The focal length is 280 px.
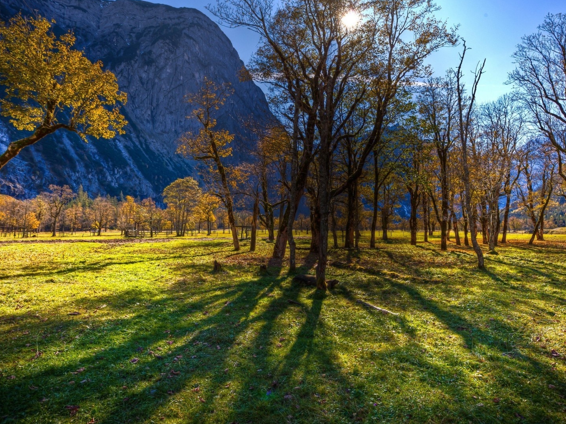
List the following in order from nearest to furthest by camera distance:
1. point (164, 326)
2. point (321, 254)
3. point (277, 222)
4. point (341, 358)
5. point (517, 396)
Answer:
1. point (517, 396)
2. point (341, 358)
3. point (164, 326)
4. point (321, 254)
5. point (277, 222)

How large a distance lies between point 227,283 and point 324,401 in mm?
9784

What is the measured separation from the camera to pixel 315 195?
2677 centimetres

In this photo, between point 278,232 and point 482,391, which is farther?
point 278,232

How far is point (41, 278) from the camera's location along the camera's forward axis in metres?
13.4

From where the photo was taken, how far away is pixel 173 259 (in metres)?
21.9

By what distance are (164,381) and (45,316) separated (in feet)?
18.0

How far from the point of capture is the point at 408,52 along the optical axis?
51.1 feet

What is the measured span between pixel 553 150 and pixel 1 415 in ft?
127

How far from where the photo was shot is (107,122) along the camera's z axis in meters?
22.1

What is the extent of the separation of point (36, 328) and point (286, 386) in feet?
22.5

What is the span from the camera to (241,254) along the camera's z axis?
2453 centimetres

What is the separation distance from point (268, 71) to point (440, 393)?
19335 millimetres

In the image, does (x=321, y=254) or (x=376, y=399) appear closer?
(x=376, y=399)

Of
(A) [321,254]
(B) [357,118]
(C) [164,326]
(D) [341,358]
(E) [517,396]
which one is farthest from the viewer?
(B) [357,118]

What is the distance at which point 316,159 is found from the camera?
1166 inches

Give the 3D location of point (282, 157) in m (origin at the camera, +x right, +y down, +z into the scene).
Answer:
(0.15, -5.80, 29.48)

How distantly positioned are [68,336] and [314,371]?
6.21 metres

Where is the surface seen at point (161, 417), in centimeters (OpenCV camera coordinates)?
(-195, 337, 484)

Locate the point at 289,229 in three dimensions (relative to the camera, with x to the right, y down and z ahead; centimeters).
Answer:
(51, 100, 1662)

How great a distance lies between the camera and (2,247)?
2133 cm

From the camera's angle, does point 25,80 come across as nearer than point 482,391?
No

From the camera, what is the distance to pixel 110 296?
11.2 m
